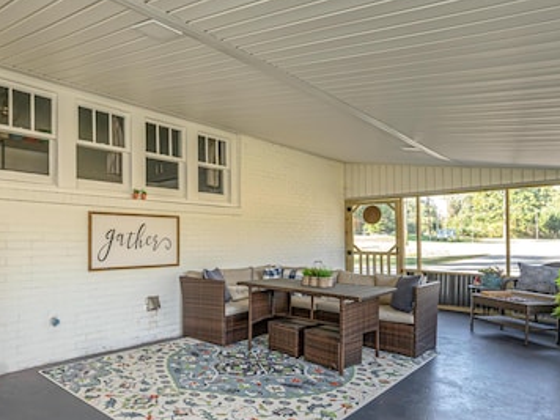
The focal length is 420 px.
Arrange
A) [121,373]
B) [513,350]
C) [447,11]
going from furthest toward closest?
[513,350]
[121,373]
[447,11]

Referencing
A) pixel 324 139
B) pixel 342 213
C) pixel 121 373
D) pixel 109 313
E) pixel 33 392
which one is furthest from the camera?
pixel 342 213

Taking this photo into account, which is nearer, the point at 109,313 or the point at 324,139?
the point at 109,313

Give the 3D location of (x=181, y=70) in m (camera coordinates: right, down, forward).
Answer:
(-0.95, -1.30, 3.92)

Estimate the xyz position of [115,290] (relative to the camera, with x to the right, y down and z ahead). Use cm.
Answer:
(-200, 97, 472)

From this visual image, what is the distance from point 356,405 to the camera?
346 cm

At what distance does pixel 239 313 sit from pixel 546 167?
18.7ft

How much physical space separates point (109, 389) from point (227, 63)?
307 centimetres

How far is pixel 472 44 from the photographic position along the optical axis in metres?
3.06

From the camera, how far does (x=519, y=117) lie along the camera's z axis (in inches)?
179

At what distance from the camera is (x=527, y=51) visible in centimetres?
309

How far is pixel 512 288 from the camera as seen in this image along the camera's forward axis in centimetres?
758

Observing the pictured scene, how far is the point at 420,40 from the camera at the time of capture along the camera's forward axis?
3.05 m

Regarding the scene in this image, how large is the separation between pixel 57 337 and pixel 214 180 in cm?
327

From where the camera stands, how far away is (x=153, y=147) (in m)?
5.44

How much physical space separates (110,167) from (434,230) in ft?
21.9

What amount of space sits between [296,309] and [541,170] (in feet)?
16.1

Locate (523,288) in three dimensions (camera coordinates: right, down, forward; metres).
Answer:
(3.77, 1.30, 7.37)

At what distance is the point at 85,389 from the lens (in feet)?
11.1

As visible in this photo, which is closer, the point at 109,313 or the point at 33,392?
the point at 33,392

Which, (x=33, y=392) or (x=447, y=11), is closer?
(x=447, y=11)

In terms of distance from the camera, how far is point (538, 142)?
560cm

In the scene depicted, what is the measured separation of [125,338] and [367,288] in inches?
116
